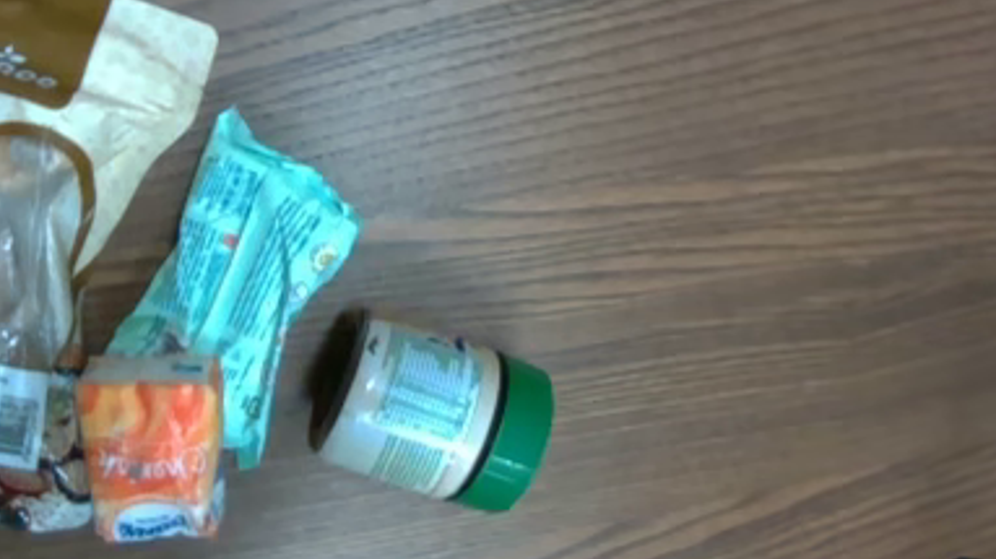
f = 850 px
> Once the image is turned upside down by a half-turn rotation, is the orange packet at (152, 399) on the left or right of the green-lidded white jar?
right
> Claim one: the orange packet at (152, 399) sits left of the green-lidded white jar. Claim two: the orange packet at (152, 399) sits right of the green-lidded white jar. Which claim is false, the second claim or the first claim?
the second claim
